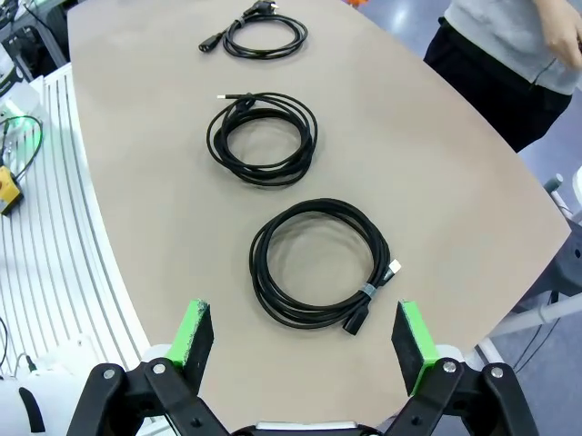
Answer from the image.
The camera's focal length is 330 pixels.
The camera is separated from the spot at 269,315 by 33.4 cm.
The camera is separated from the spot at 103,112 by 47.0 cm.
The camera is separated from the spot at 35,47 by 150.6 cm.
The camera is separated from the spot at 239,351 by 33.0 cm.
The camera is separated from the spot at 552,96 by 49.5 cm.
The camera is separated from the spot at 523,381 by 107.5 cm.
